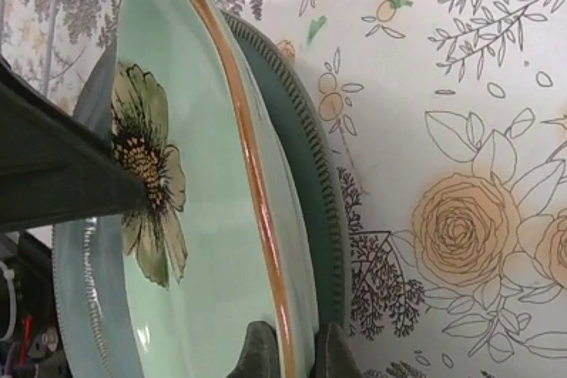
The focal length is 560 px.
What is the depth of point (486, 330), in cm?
18.9
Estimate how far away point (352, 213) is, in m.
0.226
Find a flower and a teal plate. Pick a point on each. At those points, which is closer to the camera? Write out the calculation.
Flower: pixel (141, 147), depth ≈ 23.3 cm
Teal plate: pixel (94, 314), depth ≈ 30.9 cm
Depths: 23.3 < 30.9
Closer: flower
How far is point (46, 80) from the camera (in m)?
0.409
